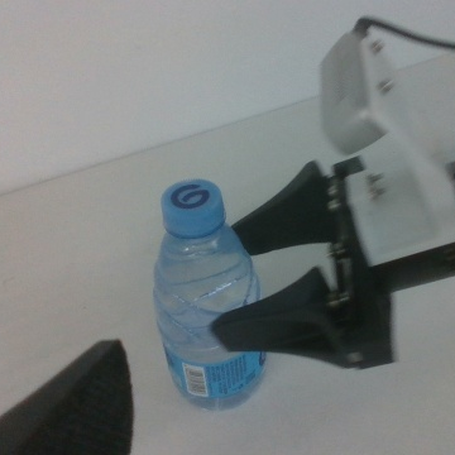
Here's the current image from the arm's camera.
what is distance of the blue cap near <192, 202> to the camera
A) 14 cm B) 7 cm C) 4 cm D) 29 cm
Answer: D)
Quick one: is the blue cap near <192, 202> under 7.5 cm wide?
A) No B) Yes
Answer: B)
